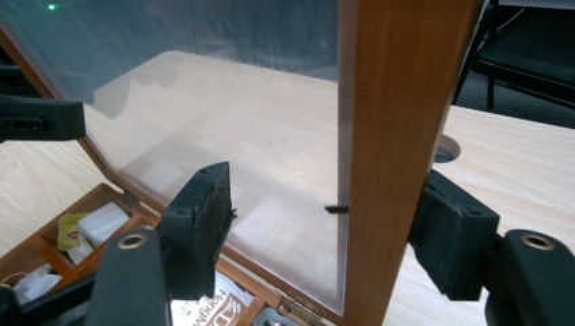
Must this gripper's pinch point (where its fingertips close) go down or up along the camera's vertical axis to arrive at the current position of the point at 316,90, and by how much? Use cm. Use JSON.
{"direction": "up", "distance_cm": 2.3}

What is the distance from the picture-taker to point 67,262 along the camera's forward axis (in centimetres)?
21.9

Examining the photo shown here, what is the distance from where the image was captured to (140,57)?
105 millimetres

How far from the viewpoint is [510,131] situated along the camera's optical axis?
1.062 feet

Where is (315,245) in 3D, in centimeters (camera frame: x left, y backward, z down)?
(-1.0, -10.5, 2.9)

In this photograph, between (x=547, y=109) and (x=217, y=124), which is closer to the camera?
(x=217, y=124)

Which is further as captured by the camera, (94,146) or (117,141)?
(94,146)

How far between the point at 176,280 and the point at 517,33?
119.3 cm

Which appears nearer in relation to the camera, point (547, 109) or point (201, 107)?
point (201, 107)

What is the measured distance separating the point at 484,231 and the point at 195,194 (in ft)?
0.222

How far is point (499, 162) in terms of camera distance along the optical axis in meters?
0.295

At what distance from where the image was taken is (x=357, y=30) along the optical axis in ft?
0.157

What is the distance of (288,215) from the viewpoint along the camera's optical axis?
10.6cm

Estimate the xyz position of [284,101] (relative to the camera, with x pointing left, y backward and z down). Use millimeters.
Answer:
(1, -74, -15)

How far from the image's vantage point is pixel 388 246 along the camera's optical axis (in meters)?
0.080

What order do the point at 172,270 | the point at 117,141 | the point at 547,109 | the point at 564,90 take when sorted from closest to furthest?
1. the point at 172,270
2. the point at 117,141
3. the point at 564,90
4. the point at 547,109

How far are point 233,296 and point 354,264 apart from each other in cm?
12.8

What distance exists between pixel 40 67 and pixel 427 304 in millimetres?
319

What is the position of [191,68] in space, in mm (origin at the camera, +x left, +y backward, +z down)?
(29, -90, -29)

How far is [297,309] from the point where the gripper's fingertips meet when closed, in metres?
0.098

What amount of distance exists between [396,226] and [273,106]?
4.4 cm

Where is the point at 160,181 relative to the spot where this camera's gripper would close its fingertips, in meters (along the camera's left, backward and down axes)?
(0.095, -0.088, 0.006)

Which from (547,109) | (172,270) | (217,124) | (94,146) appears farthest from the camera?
(547,109)

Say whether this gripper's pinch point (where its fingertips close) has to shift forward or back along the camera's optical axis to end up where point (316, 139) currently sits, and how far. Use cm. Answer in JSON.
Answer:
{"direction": "back", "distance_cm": 3.8}

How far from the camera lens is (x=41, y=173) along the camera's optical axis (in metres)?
0.376

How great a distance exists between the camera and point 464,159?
11.93 inches

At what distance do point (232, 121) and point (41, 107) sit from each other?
136 millimetres
